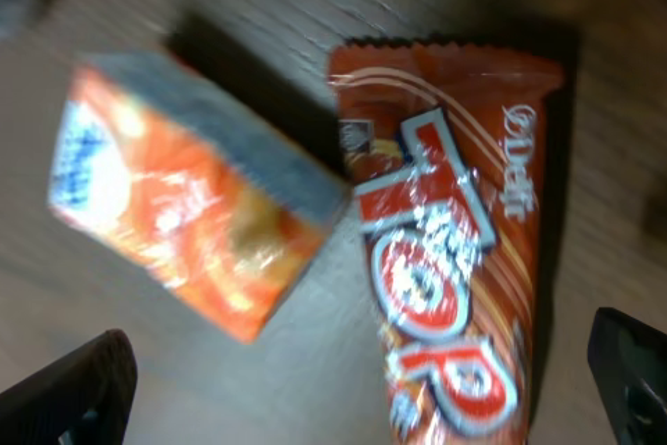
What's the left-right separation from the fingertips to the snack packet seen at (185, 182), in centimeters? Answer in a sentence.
The lateral offset of the snack packet seen at (185, 182) from the gripper fingertips is 4.0 centimeters to the left.
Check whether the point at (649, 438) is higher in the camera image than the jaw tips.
No.
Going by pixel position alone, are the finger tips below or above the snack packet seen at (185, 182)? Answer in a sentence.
In the image, the finger tips are below the snack packet seen at (185, 182).
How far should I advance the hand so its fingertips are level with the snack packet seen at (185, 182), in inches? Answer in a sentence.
To be level with the snack packet seen at (185, 182), the gripper must still advance 1.2 inches.
